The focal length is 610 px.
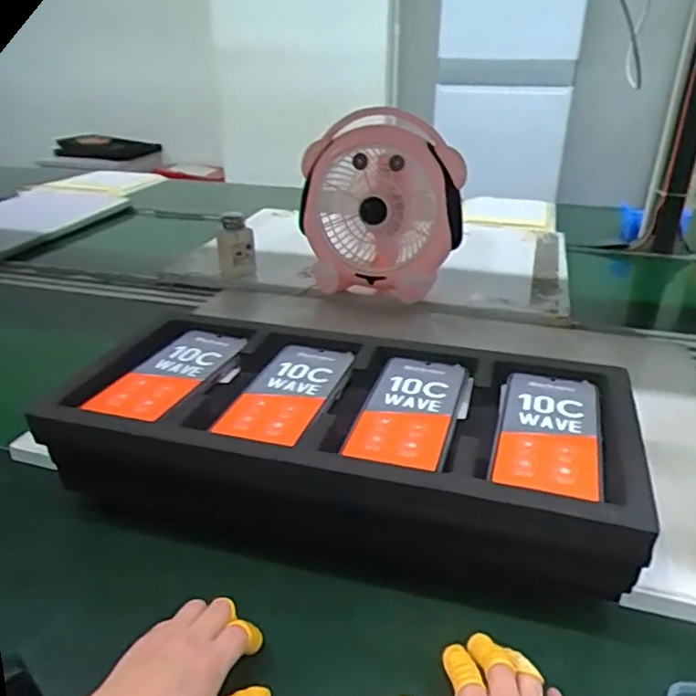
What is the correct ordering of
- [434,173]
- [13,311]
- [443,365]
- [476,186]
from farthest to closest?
[476,186], [13,311], [434,173], [443,365]

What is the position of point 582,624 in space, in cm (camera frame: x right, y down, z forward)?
(17.4, 20.6, 45.6)

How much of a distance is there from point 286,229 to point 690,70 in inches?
31.95

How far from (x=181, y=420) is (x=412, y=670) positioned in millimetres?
253

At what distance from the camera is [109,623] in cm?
46.2

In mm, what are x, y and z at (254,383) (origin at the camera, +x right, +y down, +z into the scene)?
(-86, 32, 563)

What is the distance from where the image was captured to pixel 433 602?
18.56 inches

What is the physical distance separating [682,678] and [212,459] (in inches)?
14.33

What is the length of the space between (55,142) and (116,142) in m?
0.241

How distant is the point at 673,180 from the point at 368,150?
2.196 feet

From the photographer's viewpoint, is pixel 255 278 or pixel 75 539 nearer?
pixel 75 539

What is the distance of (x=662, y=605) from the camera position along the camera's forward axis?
45.9 centimetres

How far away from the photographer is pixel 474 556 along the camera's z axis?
450 millimetres

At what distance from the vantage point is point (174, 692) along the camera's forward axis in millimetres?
368

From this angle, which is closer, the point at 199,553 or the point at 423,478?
the point at 423,478

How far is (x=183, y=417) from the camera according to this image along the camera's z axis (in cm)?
50.0

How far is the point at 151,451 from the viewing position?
18.89 inches

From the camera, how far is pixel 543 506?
40.7 centimetres

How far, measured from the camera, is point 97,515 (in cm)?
55.5

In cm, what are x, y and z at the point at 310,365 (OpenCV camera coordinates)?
(-3.7, 1.7, 59.9)

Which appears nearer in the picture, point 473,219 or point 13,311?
point 13,311

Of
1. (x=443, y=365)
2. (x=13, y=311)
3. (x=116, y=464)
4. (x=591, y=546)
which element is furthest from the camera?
(x=13, y=311)

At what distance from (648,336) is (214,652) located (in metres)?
0.742
